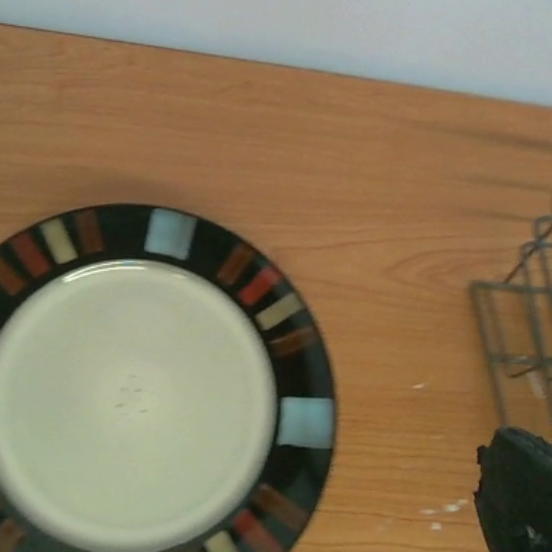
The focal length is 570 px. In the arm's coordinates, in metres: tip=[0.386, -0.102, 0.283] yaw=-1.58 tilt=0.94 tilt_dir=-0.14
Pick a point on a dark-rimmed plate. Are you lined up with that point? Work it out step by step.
Dark-rimmed plate: at (128, 401)
Spot straight below the gripper: (135, 532)
Gap right in the image ≈ -0.008 m
Gap up in the image ≈ 0.066 m
Image right, in the arm's axes = (cos(yaw), sin(yaw)) = (cos(-1.58), sin(-1.58)) = (-0.009, -1.000)
Image up, in the arm's axes = (-sin(yaw), cos(yaw)) = (1.000, -0.009)
Move = gap right × image right + gap up × image up = -0.008 × (-0.009, -1.000) + 0.066 × (1.000, -0.009) = (0.066, 0.007) m
New position = tip + move = (0.386, -0.102) + (0.066, 0.007) = (0.452, -0.095) m
Length of the move = √(0.066² + 0.007²) = 0.066 m
Lined up (within 0.02 m)? 0.066 ≥ 0.02, so no
